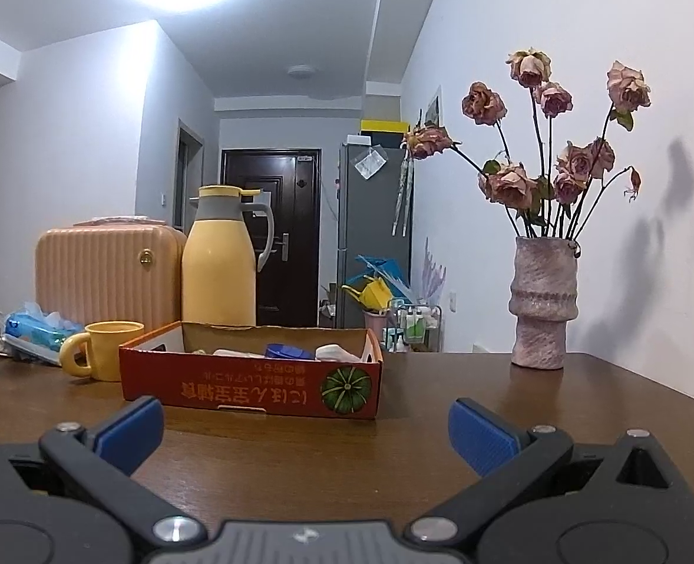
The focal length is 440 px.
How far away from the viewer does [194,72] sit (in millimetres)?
3770

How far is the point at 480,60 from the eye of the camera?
1.62 m

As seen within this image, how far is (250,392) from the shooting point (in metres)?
0.49

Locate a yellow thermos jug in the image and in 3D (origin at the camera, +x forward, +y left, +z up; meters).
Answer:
(218, 263), at (0.736, 0.221, 0.032)

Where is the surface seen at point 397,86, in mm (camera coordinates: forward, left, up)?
(3822, -505, 1835)

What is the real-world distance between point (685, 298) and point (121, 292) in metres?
0.99

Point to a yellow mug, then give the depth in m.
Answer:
[106, 349], 0.557 m

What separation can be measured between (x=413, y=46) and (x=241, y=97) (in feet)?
7.68

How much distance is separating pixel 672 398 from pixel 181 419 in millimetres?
719

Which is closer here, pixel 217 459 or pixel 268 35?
pixel 217 459

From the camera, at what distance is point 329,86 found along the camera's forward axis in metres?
4.35

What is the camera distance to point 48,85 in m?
2.67

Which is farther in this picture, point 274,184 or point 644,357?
point 274,184

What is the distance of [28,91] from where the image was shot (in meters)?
2.67

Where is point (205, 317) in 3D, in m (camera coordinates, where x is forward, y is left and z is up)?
(0.734, 0.245, -0.062)

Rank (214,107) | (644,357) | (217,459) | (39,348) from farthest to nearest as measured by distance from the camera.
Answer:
(214,107), (644,357), (39,348), (217,459)

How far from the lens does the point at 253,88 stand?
4.37m

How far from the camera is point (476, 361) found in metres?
0.81

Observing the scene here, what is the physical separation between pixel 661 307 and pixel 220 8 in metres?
3.26
